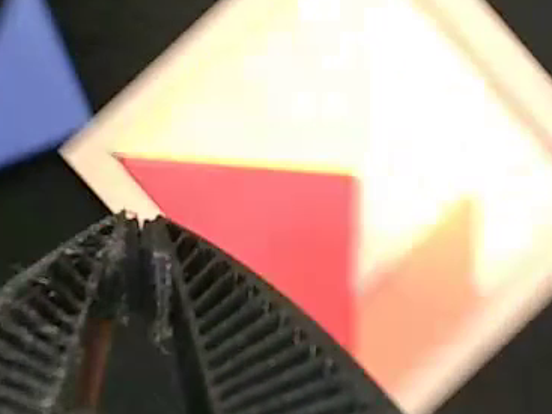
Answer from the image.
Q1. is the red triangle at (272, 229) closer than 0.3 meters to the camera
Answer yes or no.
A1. yes

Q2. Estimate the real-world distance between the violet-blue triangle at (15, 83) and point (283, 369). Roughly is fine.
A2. 0.13 meters

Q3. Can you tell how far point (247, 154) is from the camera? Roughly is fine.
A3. 0.20 meters

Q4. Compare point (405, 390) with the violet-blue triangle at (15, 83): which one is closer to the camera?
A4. the violet-blue triangle at (15, 83)

